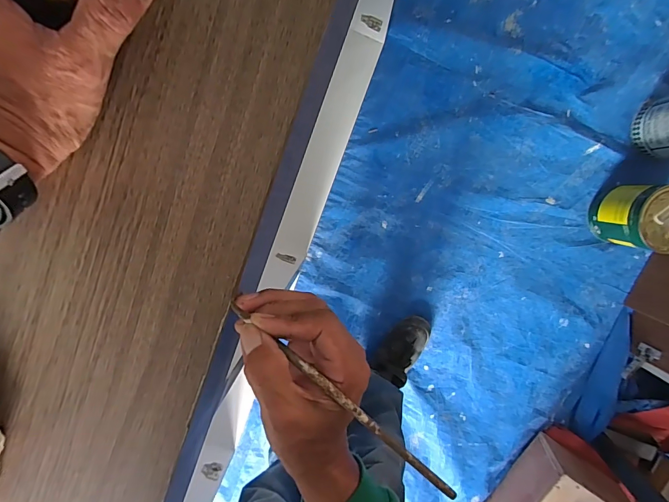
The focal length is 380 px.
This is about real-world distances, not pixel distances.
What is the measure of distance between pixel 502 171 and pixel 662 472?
3.202 ft

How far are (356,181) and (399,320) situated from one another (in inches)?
16.17

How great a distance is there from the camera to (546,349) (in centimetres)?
106.1

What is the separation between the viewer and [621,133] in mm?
937

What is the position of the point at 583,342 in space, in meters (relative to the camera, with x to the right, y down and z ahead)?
(0.741, 0.272, 1.039)

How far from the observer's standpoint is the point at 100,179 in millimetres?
263

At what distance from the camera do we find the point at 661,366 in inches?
36.74

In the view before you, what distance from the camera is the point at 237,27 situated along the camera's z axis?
0.793 feet

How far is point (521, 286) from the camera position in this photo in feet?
3.408

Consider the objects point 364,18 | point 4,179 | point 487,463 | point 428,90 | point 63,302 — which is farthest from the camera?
point 487,463

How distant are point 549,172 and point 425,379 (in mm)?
686

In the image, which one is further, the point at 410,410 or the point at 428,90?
the point at 410,410

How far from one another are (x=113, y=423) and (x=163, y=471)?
5.2cm

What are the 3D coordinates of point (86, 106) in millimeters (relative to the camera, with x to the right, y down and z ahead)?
(-137, -81, 226)

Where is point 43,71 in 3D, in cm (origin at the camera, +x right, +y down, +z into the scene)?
(-14.7, -9.1, 21.0)

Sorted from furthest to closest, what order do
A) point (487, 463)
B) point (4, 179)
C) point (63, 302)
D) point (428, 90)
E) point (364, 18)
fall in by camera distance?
point (487, 463) → point (428, 90) → point (364, 18) → point (63, 302) → point (4, 179)

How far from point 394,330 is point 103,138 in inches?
35.75

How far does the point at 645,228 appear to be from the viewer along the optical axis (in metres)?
0.797

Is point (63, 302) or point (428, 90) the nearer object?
point (63, 302)

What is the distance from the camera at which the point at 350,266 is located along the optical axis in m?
1.049

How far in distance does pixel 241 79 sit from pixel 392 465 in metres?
0.705

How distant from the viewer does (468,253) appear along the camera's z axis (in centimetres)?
102.6

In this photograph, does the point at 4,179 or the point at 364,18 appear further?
the point at 364,18
